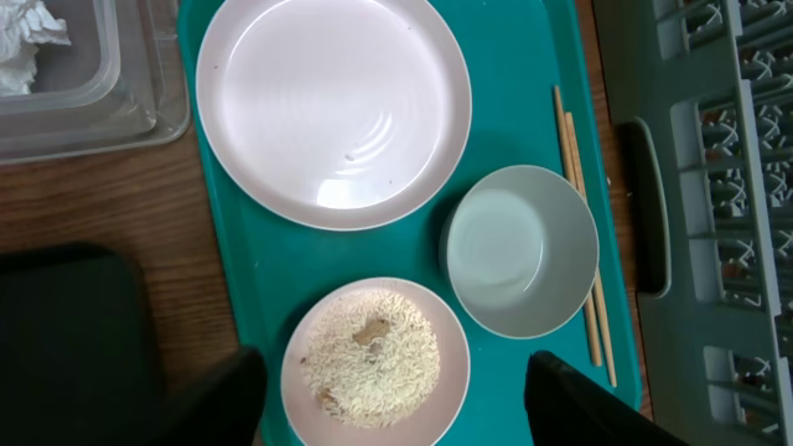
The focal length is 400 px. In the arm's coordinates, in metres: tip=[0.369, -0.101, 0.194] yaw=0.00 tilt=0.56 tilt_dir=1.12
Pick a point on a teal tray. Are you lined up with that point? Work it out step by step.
Teal tray: pixel (290, 262)
Where the gripper would land: (322, 282)
Offset right in the image ≈ -0.022 m
Offset up in the image ≈ 0.015 m
Image right, in the arm's axes = (cos(yaw), sin(yaw)) = (cos(0.00), sin(0.00)) = (1.000, 0.000)
Image up, in the arm's axes = (-sin(yaw), cos(yaw)) = (0.000, 1.000)
Move = offset right × image right + offset up × image up = -0.022 × (1.000, 0.000) + 0.015 × (0.000, 1.000) = (-0.022, 0.015) m
Target = tip + move = (0.369, -0.101) + (-0.022, 0.015) = (0.347, -0.086) m
Distance to move = √((-0.022)² + 0.015²) = 0.027 m
Lined up (within 0.02 m)? 0.027 ≥ 0.02, so no
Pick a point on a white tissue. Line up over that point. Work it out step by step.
White tissue: pixel (29, 25)
Where the gripper would land: (322, 282)
Offset right in the image ≈ -0.160 m
Offset up in the image ≈ 0.143 m
Image right, in the arm's axes = (cos(yaw), sin(yaw)) = (cos(0.00), sin(0.00)) = (1.000, 0.000)
Image up, in the arm's axes = (-sin(yaw), cos(yaw)) = (0.000, 1.000)
Move = offset right × image right + offset up × image up = -0.160 × (1.000, 0.000) + 0.143 × (0.000, 1.000) = (-0.160, 0.143) m
Target = tip + move = (0.369, -0.101) + (-0.160, 0.143) = (0.209, 0.042) m
Distance to move = √((-0.160)² + 0.143²) = 0.215 m
Lined up before moving (within 0.02 m)? 0.215 ≥ 0.02, so no
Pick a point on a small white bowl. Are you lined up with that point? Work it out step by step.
Small white bowl: pixel (518, 240)
Where the gripper would land: (322, 282)
Offset right in the image ≈ 0.155 m
Offset up in the image ≈ 0.031 m
Image right, in the arm's axes = (cos(yaw), sin(yaw)) = (cos(0.00), sin(0.00)) = (1.000, 0.000)
Image up, in the arm's axes = (-sin(yaw), cos(yaw)) = (0.000, 1.000)
Move = offset right × image right + offset up × image up = 0.155 × (1.000, 0.000) + 0.031 × (0.000, 1.000) = (0.155, 0.031) m
Target = tip + move = (0.369, -0.101) + (0.155, 0.031) = (0.524, -0.070) m
Distance to move = √(0.155² + 0.031²) = 0.158 m
Lined up (within 0.02 m)? 0.158 ≥ 0.02, so no
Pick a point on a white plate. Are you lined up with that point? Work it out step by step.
White plate: pixel (335, 86)
Where the gripper would land: (322, 282)
Offset right in the image ≈ 0.006 m
Offset up in the image ≈ 0.140 m
Image right, in the arm's axes = (cos(yaw), sin(yaw)) = (cos(0.00), sin(0.00)) = (1.000, 0.000)
Image up, in the arm's axes = (-sin(yaw), cos(yaw)) = (0.000, 1.000)
Move = offset right × image right + offset up × image up = 0.006 × (1.000, 0.000) + 0.140 × (0.000, 1.000) = (0.006, 0.140) m
Target = tip + move = (0.369, -0.101) + (0.006, 0.140) = (0.375, 0.039) m
Distance to move = √(0.006² + 0.140²) = 0.140 m
Lined up (within 0.02 m)? 0.140 ≥ 0.02, so no
